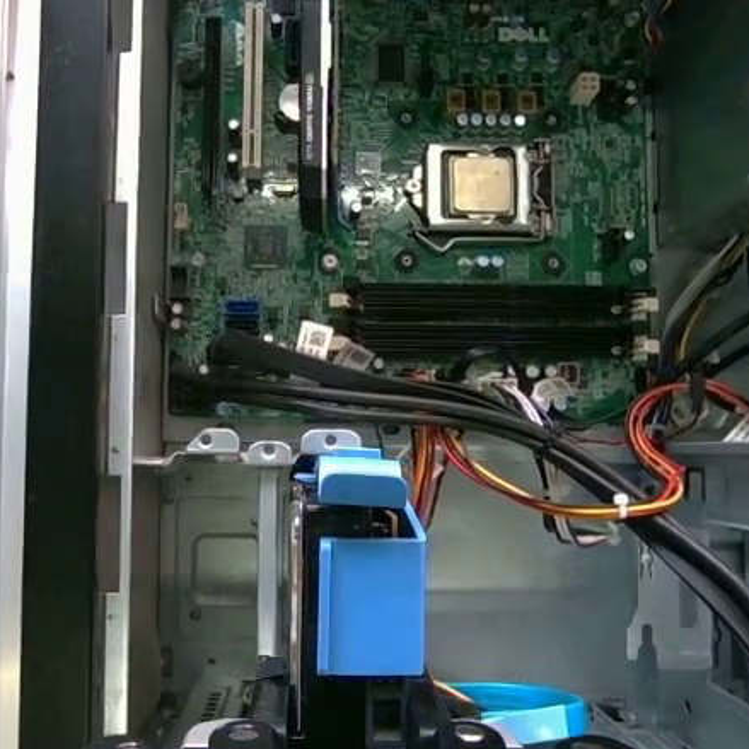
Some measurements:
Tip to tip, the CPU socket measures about 0.073 metres.
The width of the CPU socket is 0.048 metres.
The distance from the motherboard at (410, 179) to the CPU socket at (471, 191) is 0.031 metres.
